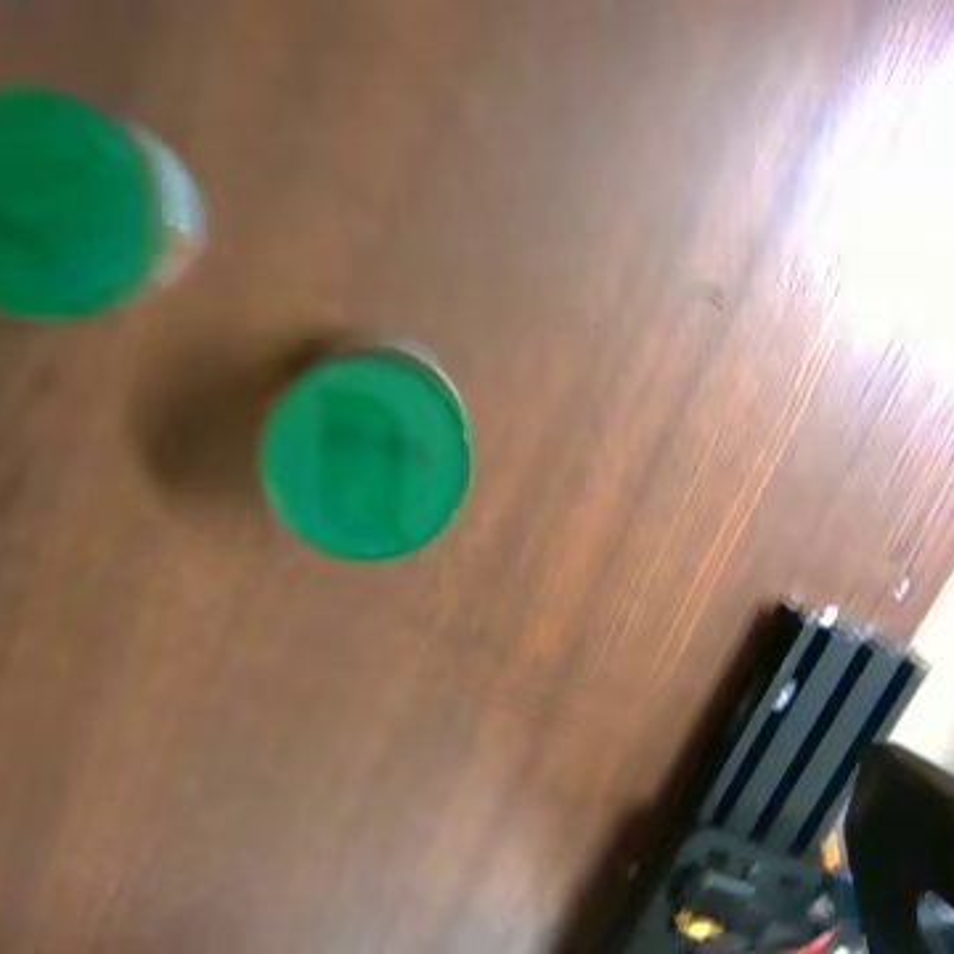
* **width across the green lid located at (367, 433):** 6.5 centimetres
